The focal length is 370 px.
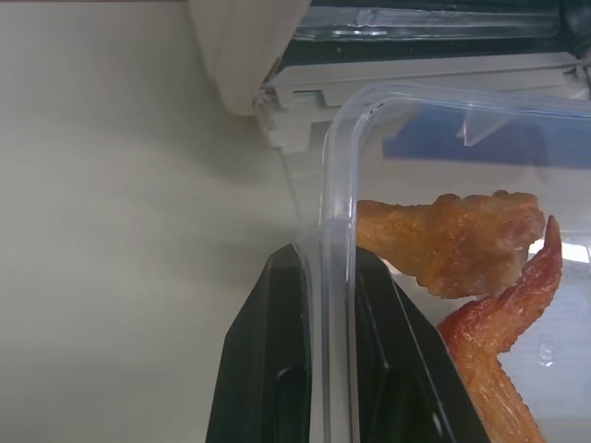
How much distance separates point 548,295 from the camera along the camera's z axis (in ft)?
0.390

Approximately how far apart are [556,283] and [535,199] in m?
0.029

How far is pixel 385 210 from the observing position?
11.2 centimetres

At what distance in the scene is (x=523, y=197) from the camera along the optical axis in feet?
0.383

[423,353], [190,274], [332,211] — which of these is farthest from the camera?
[190,274]

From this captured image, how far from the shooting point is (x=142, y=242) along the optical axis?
0.161 metres

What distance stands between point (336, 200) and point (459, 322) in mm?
60

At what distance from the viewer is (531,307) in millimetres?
118

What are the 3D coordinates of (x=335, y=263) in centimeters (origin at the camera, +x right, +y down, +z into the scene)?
(0.9, 0.9, 8.4)

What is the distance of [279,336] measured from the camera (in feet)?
0.207

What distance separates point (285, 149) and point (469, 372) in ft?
0.392

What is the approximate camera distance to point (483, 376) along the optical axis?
0.112 meters

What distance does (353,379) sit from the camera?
74 millimetres

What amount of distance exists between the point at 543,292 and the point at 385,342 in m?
0.086

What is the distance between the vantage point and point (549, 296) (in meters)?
0.119

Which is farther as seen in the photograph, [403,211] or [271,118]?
[271,118]

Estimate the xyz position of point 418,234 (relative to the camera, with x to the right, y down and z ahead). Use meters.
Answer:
(0.038, 0.004, 0.111)

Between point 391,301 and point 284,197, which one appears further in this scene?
point 284,197

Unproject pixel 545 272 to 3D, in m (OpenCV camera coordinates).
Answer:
(0.082, 0.016, 0.118)

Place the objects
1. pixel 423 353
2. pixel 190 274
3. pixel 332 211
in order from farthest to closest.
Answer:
pixel 190 274 → pixel 332 211 → pixel 423 353

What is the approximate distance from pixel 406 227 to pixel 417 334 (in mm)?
51

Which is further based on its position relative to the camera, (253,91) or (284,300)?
(253,91)

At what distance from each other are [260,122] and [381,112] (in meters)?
0.079
